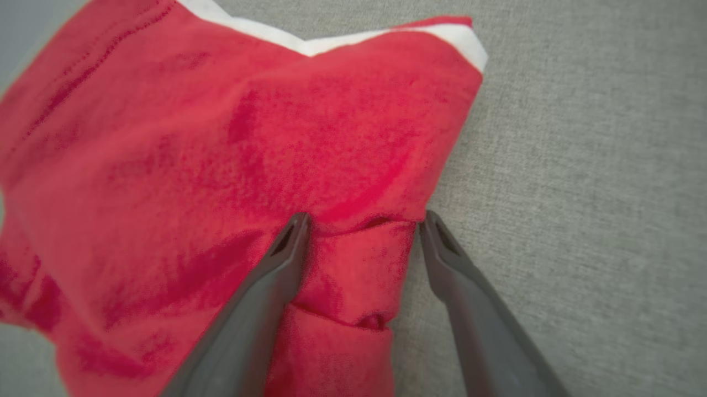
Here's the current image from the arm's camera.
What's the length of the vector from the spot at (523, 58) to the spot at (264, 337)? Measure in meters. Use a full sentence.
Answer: The actual distance between the spot at (523, 58) and the spot at (264, 337) is close to 0.154m.
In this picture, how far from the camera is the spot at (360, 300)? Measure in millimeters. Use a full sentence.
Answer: From the viewpoint of this photo, the spot at (360, 300) is 90mm away.
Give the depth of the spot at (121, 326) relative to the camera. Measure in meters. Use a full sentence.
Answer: The spot at (121, 326) has a depth from the camera of 0.099m.
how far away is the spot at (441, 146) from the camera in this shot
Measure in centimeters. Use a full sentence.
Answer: The depth of the spot at (441, 146) is 9.8cm.
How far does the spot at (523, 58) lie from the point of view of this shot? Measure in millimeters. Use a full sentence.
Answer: The z-distance from the camera to the spot at (523, 58) is 125mm.
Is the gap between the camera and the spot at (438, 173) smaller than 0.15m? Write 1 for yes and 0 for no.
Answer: 1
